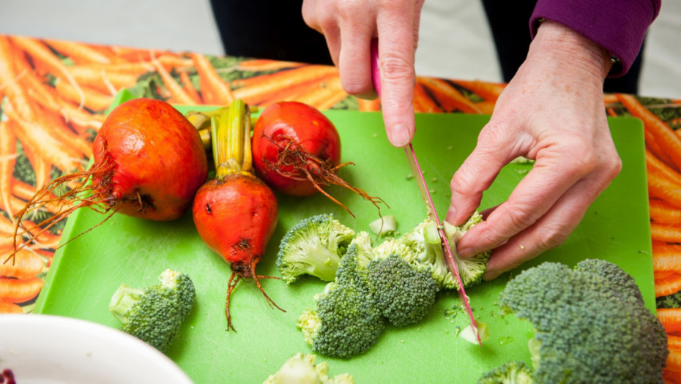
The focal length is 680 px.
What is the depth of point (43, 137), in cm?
49.0
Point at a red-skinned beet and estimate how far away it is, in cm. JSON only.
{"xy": [236, 202], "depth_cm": 39.1}
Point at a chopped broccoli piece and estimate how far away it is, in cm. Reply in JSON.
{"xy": [586, 324], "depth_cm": 31.7}
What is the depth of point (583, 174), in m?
0.35
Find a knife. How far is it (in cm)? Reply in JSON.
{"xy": [424, 194], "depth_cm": 41.9}
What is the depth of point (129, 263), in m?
0.41
